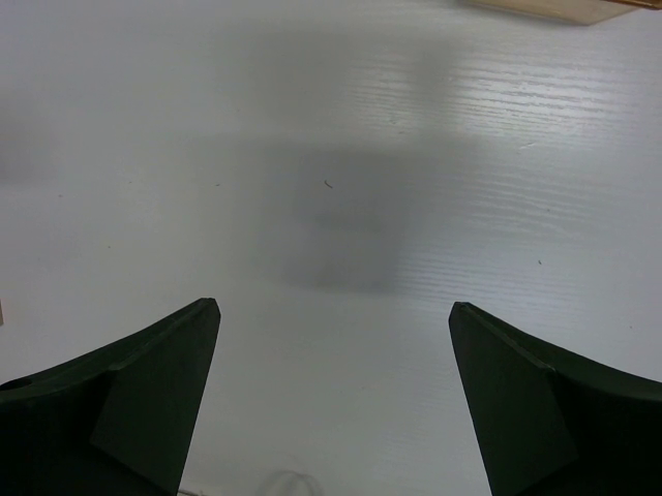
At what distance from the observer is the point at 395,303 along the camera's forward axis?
0.273 meters

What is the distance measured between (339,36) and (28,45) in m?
0.205

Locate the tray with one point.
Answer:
[549,9]

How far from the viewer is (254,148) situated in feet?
0.834

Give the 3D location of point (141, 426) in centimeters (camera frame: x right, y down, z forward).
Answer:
(-4.5, 3.9, 9.1)

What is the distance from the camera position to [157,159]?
270 millimetres

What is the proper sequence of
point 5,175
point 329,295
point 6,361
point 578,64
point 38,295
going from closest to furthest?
point 578,64 < point 329,295 < point 5,175 < point 38,295 < point 6,361

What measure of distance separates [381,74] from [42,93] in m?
0.227

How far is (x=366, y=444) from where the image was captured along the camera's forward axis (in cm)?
32.3

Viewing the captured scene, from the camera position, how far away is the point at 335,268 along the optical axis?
0.893 feet

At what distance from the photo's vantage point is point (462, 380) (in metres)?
0.134

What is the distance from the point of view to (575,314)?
0.822ft

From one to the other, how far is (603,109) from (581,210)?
2.13 inches

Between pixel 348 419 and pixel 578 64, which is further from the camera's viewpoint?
pixel 348 419

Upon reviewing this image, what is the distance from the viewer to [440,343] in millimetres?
277

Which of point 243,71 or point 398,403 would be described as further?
point 398,403

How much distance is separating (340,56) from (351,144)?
1.89 inches

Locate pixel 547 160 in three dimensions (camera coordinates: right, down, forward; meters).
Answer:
(0.115, -0.051, 0.223)
